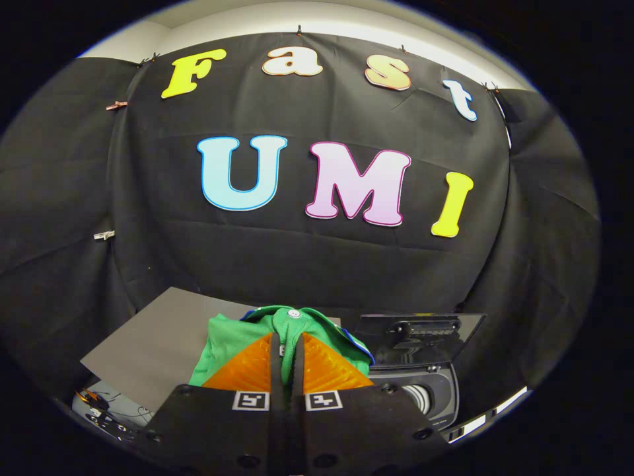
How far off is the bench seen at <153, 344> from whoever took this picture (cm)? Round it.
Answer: 21
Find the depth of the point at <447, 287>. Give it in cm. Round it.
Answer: 84
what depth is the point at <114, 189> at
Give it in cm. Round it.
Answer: 61
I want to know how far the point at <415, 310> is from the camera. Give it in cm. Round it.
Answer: 87
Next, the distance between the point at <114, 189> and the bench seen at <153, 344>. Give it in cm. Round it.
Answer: 87
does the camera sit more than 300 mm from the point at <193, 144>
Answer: Yes
